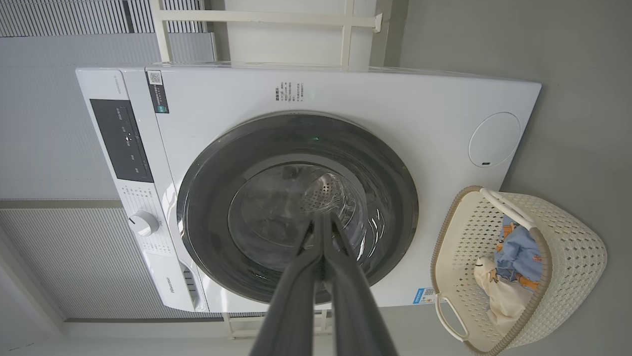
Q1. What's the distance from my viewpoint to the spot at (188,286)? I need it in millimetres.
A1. 579

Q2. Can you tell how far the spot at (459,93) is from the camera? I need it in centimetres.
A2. 41.4

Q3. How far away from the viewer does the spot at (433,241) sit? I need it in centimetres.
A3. 56.2

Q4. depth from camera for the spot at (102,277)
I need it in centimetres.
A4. 153.4

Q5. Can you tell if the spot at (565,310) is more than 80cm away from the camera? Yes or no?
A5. no

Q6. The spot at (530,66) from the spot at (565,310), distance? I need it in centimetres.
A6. 42.8

